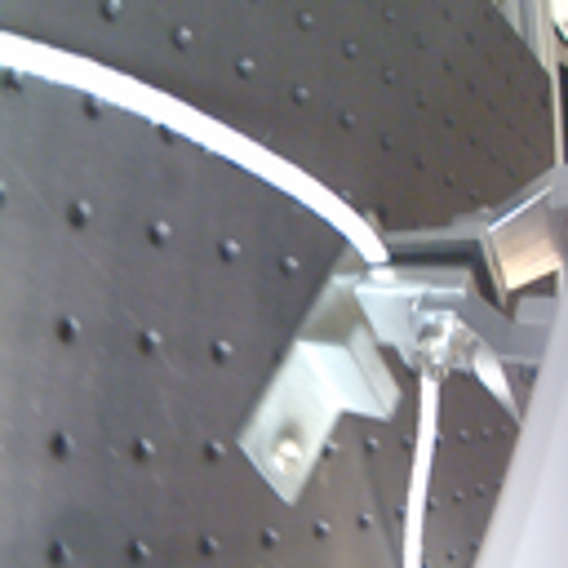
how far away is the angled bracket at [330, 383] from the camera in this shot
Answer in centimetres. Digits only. 18.3
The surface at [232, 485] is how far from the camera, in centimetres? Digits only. 16.4
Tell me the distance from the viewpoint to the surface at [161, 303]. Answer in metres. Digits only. 0.151
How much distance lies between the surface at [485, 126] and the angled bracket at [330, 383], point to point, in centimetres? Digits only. 17.7
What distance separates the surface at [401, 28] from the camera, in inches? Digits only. 9.0
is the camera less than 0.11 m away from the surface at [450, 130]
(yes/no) No
